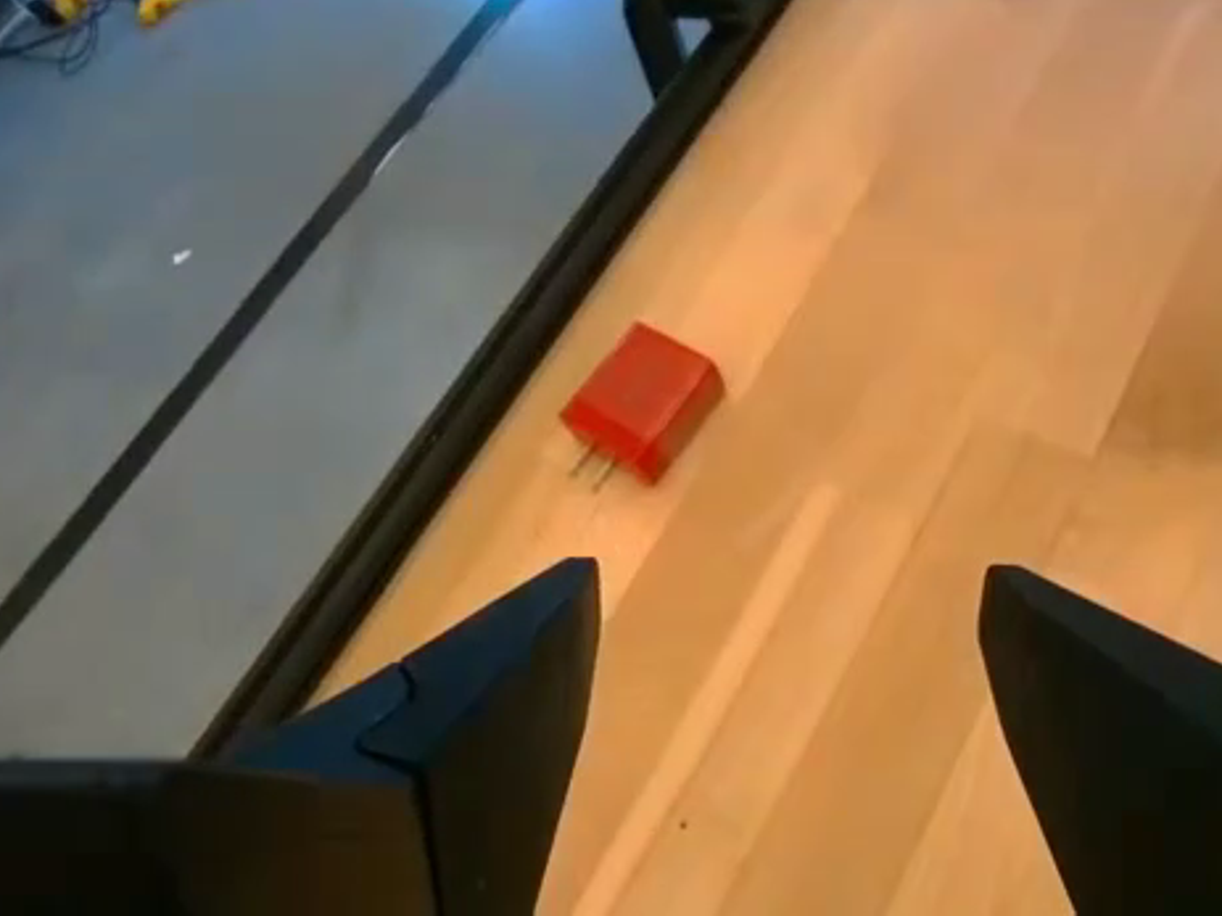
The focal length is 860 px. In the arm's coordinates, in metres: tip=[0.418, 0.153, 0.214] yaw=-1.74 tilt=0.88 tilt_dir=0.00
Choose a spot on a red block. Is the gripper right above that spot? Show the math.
Red block: pixel (642, 402)
Going straight down, the gripper lands at: (865, 805)
Offset right in the image ~ -0.077 m
Offset up in the image ~ 0.154 m
Image right, in the arm's axes = (cos(yaw), sin(yaw)) = (cos(-1.74), sin(-1.74)) = (-0.168, -0.986)
Image up, in the arm's axes = (-sin(yaw), cos(yaw)) = (0.986, -0.168)
Move = offset right * image right + offset up * image up = -0.077 * (-0.168, -0.986) + 0.154 * (0.986, -0.168) = (0.165, 0.050) m
Target = tip + move = (0.418, 0.153) + (0.165, 0.050) = (0.583, 0.203) m
Distance to move = sqrt(0.165**2 + 0.050**2) = 0.172 m
Lined up (within 0.02 m)? 0.172 >= 0.02, so no
